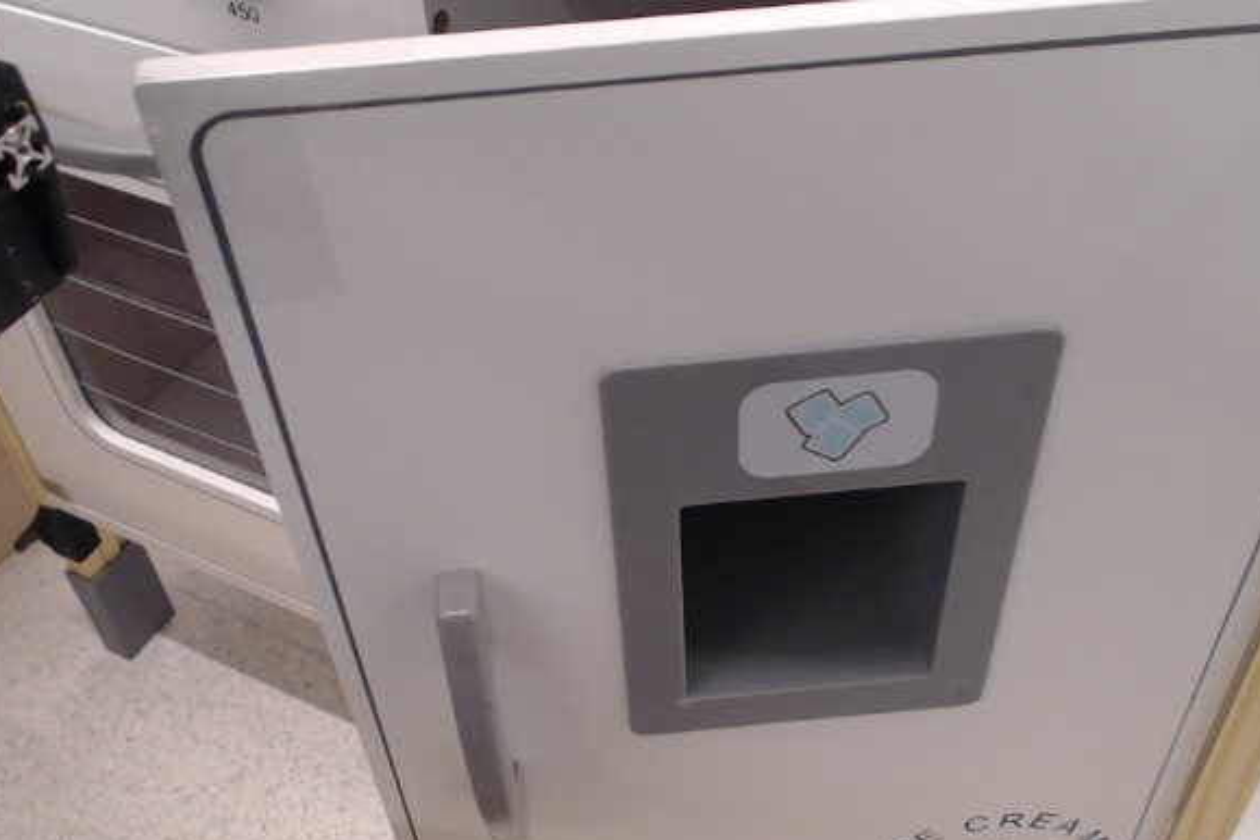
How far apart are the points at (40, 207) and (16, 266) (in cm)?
1.3
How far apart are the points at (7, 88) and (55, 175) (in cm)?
2.0
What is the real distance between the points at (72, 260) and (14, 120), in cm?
4.4
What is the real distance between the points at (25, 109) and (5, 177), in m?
0.019
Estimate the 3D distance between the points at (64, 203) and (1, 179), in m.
0.028
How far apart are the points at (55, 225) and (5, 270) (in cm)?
1.3
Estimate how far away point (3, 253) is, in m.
0.262
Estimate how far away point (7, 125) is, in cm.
23.3
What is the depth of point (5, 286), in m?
0.265
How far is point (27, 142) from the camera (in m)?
0.236
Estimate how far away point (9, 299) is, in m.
0.267
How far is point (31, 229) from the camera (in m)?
0.266
